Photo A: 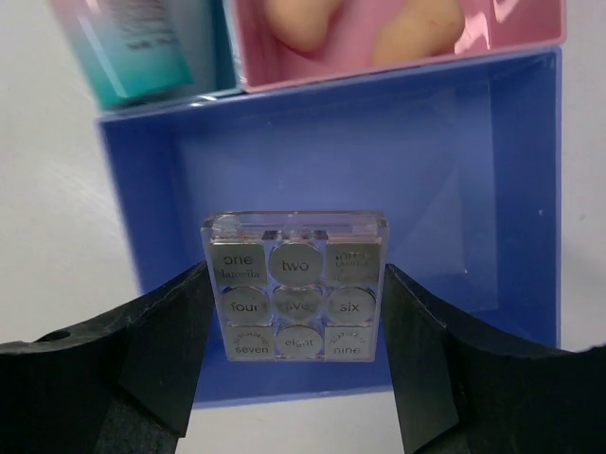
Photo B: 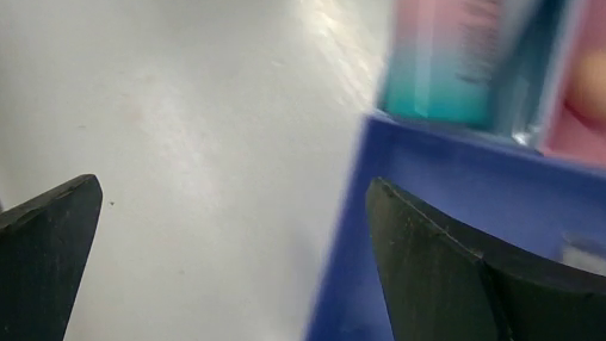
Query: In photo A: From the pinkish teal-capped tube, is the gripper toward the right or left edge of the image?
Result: right
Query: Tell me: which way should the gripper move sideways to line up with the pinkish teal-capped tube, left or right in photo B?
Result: right
